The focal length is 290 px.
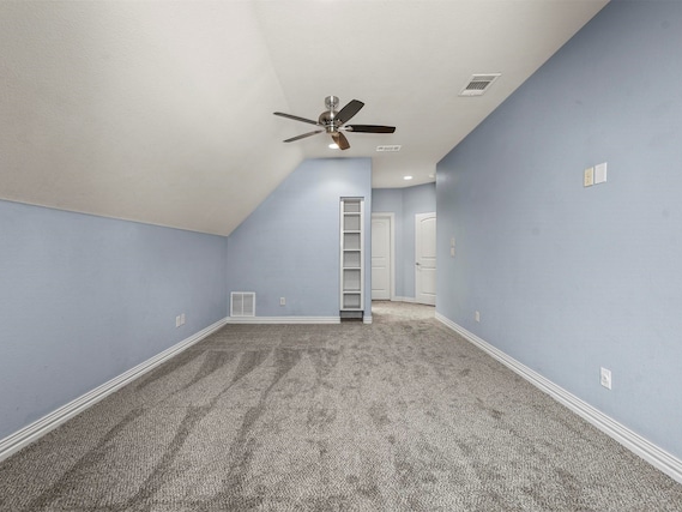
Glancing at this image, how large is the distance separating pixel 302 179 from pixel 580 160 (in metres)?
3.53

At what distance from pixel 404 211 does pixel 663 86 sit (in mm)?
5658

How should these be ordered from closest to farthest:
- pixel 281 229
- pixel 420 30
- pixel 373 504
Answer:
1. pixel 373 504
2. pixel 420 30
3. pixel 281 229

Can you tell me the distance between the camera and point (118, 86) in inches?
61.2

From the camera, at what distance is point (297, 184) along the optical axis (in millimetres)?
4681

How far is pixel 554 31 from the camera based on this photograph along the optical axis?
2109mm

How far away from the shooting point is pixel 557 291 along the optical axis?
90.5 inches

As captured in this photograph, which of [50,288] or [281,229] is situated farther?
[281,229]

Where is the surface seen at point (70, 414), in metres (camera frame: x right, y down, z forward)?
(-1.78, 1.04, 1.85)

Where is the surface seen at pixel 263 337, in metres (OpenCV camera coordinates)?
(-1.05, 1.09, 3.83)

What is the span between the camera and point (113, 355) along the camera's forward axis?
7.38 ft

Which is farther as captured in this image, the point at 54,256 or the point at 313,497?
the point at 54,256

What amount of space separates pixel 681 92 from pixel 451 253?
9.97ft

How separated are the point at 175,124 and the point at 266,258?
278cm

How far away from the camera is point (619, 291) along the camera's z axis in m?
1.80

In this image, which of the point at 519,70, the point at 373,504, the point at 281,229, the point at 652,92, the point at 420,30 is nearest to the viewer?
the point at 373,504

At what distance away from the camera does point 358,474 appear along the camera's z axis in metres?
1.45

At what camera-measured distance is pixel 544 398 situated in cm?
227

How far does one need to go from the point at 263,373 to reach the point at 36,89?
2399 millimetres

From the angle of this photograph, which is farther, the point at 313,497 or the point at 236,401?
the point at 236,401

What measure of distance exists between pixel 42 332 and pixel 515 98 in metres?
4.15

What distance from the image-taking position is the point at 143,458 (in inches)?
59.9

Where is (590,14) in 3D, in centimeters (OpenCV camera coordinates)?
(165, -159, 197)
